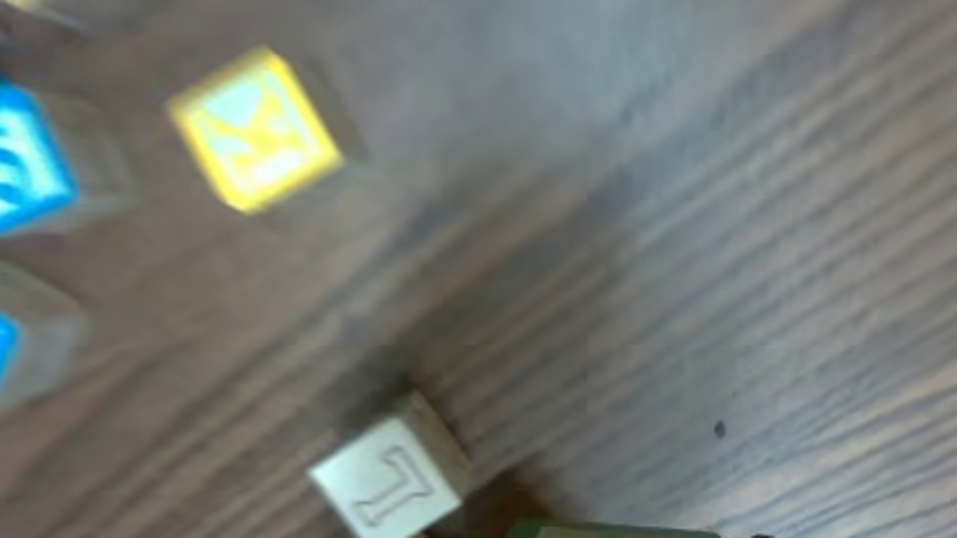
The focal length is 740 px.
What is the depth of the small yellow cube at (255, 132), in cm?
17.6
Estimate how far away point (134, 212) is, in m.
0.212
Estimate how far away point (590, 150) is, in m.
0.215
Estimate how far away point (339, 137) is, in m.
0.211
